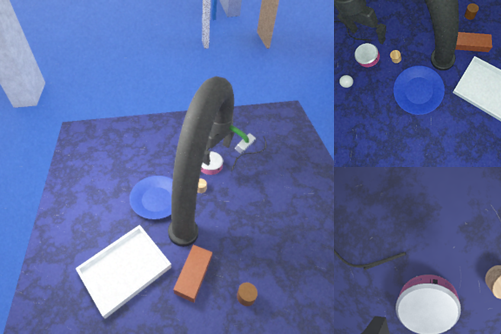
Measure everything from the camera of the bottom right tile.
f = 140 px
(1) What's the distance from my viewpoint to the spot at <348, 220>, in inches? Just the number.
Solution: 7.3
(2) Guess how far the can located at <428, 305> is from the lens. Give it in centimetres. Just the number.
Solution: 16.2
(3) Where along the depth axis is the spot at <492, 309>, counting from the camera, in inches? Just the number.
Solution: 7.6
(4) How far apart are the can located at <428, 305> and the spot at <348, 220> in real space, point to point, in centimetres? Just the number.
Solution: 15.7
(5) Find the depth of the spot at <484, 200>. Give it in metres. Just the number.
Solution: 0.159
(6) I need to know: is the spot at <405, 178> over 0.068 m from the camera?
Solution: Yes.
